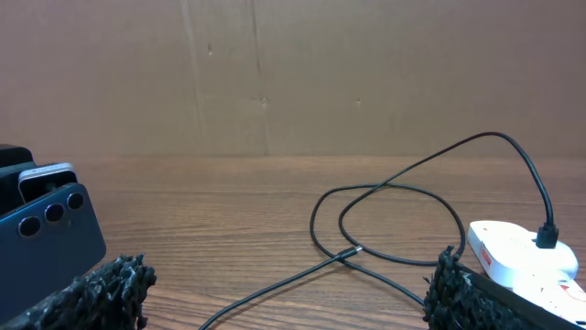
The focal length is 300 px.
Would pushing the connector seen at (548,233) toward the phone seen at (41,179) send it rightward in this image? Answer: No.
If you're looking at the phone in the image and want to look at the connector next, which way do you shift your gaze, right or left? Answer: Right.
Scanning this photo from top to bottom, which do you reach first, the phone or the connector? Answer: The phone.
If the robot must leave behind whichever item appears nearer the bottom of the photo, which of the phone or the connector does it take? Answer: The phone.
